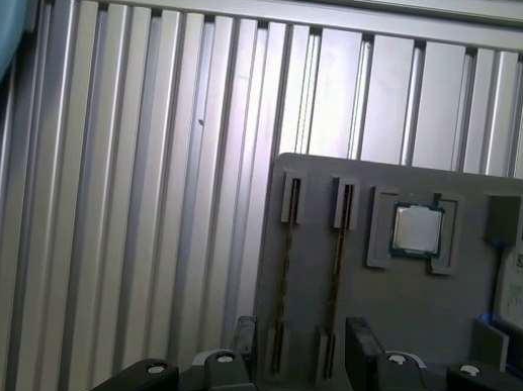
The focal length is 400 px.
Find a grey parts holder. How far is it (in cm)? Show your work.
Location: (330, 267)
Endpoints: (258, 285), (486, 312)
Size in the image = sqrt((486 - 258)^2 + (312 - 285)^2) = 230 px
Actual size ≈ 17.0 cm
Distance from the camera = focal length * actual size / size in the image = 400 * 17.0 / 230 = 29.6 cm
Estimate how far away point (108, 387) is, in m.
0.093
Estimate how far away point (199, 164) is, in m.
0.296
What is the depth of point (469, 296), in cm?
29.4
